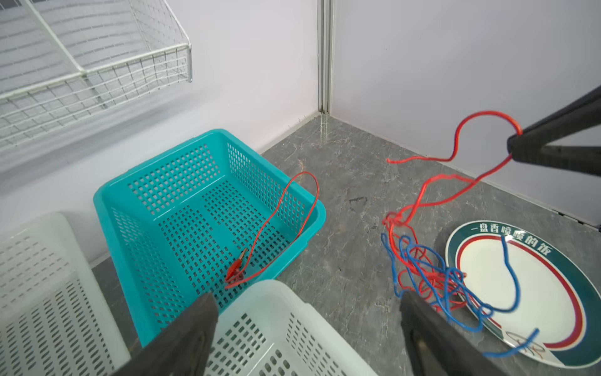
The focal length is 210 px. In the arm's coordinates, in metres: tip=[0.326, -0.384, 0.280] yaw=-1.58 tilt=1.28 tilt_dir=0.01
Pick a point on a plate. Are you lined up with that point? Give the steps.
Plate: at (476, 251)
Going straight down, the gripper lands: below the image
Offset right in the image ≈ 0.290 m
Offset up in the image ≈ 0.157 m
Image right, in the arm's axes = (cos(yaw), sin(yaw)) = (cos(-1.58), sin(-1.58)) = (-0.009, -1.000)
Image up, in the arm's axes = (-sin(yaw), cos(yaw)) = (1.000, -0.009)
Move = offset right × image right + offset up × image up = 0.290 × (-0.009, -1.000) + 0.157 × (1.000, -0.009) = (0.154, -0.291) m
Target = tip + move = (0.326, -0.384) + (0.154, -0.291) = (0.480, -0.675) m
Length of the move = √(0.154² + (-0.291)²) = 0.329 m
Lined up (within 0.02 m)? 0.329 ≥ 0.02, so no
